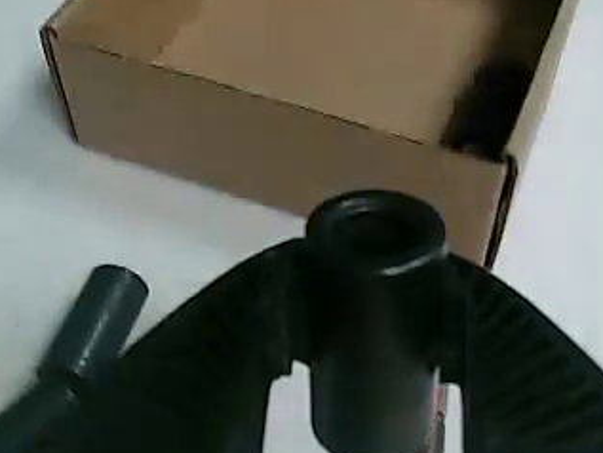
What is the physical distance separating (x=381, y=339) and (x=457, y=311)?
0.038ft

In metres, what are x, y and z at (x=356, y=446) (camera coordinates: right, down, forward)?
(0.009, 0.033, 0.135)

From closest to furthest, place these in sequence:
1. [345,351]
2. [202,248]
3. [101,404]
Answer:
[101,404] → [345,351] → [202,248]

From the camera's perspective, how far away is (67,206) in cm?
29.5

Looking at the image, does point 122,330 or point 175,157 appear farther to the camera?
point 175,157

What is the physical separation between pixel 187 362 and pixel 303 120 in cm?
15.7

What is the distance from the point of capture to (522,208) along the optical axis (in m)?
0.292

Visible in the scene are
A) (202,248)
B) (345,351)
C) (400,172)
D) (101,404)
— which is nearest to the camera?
(101,404)

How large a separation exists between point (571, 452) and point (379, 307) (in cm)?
3.7

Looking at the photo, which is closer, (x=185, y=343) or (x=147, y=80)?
(x=185, y=343)

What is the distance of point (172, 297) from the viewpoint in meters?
0.272

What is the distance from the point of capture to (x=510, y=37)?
34.5cm

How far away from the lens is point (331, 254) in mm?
118

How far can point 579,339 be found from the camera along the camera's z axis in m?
0.259

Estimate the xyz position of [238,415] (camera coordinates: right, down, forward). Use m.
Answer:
(-0.007, 0.021, 0.098)

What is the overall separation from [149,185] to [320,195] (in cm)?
6.2

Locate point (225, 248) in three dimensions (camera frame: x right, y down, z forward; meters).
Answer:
(-0.024, 0.007, 0.283)

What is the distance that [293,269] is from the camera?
12.4 centimetres

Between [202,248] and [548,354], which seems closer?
[548,354]

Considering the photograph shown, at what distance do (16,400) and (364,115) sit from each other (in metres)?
0.152

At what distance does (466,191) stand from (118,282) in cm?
10.4

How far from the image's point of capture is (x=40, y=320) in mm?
269

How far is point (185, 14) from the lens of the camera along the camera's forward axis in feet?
1.147
